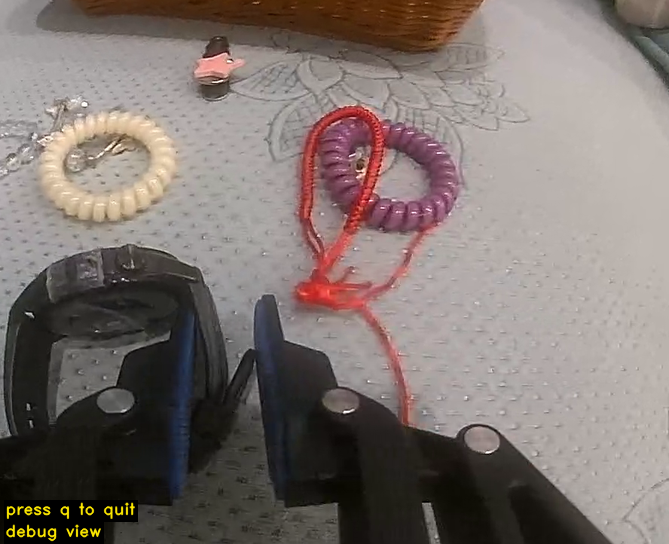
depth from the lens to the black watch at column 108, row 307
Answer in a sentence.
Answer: It's 10.7 centimeters away.
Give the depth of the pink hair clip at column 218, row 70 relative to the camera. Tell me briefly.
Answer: 18.9 centimeters from the camera.
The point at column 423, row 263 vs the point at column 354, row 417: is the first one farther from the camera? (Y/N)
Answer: Y.
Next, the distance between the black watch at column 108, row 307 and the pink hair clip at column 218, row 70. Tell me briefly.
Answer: approx 13.0 centimeters
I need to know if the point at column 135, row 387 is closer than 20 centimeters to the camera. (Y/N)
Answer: Y.
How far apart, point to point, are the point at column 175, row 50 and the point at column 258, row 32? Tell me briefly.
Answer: Just about 4.7 centimeters.
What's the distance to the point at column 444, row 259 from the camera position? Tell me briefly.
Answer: 16.4 centimeters.
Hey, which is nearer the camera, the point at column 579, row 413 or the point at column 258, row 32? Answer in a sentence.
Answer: The point at column 579, row 413 is closer.
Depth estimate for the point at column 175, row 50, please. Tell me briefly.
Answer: 21.7 centimeters from the camera.
